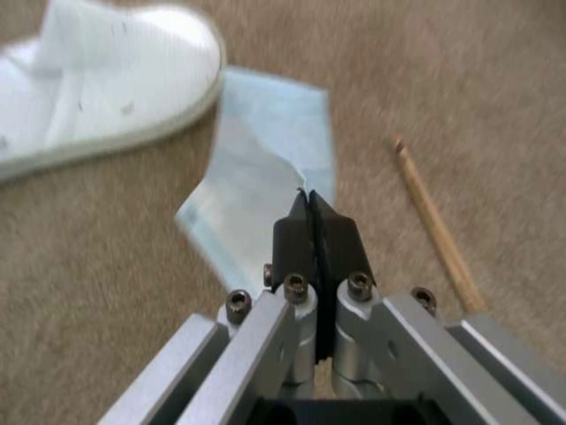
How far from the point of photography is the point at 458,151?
0.312 m

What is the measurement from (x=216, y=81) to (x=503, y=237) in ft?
1.015

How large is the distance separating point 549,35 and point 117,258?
0.608 meters

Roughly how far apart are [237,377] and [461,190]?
0.310 meters

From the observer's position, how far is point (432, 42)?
1.166 ft

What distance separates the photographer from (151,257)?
0.220 m

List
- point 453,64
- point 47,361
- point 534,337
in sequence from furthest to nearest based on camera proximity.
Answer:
point 453,64
point 534,337
point 47,361

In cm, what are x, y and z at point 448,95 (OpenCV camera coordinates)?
(19.6, -10.3, 33.4)

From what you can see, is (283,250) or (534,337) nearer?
(283,250)

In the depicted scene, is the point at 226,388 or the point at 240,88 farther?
the point at 240,88

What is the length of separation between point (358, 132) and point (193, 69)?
0.161 metres

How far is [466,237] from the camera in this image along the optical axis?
0.280 metres

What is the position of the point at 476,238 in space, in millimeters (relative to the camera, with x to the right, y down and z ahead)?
(194, 21, 282)

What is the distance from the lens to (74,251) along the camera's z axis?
20.9 centimetres

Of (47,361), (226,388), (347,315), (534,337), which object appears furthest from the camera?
(534,337)

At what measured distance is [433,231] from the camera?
272 mm

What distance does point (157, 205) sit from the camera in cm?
23.3

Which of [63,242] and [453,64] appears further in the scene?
[453,64]

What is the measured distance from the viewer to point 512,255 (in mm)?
287

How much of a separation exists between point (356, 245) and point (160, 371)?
74 millimetres

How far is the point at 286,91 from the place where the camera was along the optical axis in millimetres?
271

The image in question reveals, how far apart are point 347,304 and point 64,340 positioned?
20.3cm

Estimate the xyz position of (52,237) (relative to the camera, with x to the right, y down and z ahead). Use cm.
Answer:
(-17.0, 1.5, 20.9)
